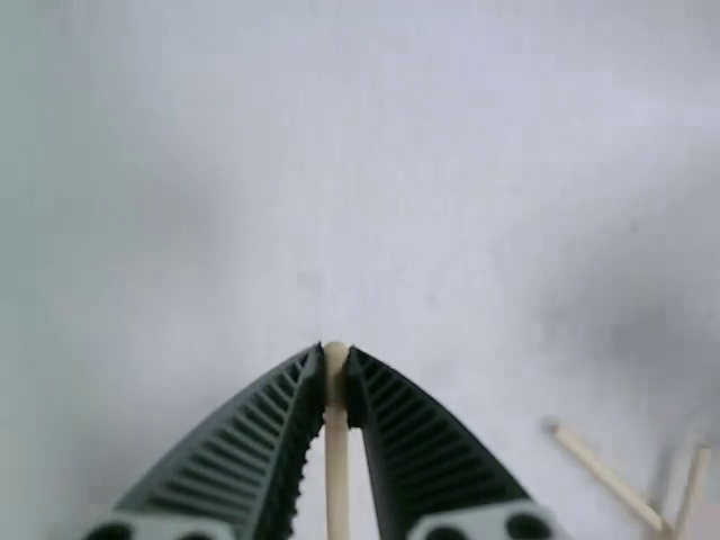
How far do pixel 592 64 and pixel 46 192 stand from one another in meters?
0.208

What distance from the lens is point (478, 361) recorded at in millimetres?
195

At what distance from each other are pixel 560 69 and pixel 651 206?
0.187 ft

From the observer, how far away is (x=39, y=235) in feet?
0.669

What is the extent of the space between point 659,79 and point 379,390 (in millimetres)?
146

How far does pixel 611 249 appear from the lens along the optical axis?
181 millimetres

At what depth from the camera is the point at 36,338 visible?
0.210 metres

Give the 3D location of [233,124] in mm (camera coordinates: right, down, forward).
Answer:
(-43, -52, 190)

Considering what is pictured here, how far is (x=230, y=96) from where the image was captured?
0.190 meters

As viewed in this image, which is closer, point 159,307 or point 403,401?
point 403,401

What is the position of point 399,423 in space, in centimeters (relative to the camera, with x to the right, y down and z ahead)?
(1.0, 3.3, 10.5)

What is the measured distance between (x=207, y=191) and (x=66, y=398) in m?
0.108

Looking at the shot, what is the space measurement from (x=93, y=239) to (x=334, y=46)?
11.8 cm

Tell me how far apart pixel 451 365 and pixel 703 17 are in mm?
148

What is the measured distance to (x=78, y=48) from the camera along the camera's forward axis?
0.196m

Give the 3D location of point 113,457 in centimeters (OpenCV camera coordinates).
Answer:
(-10.1, 8.3, 21.9)

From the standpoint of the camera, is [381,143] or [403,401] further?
[381,143]

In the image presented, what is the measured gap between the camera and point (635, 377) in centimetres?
19.0

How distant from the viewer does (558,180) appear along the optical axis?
0.590 ft

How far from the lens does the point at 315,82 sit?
18.5 centimetres
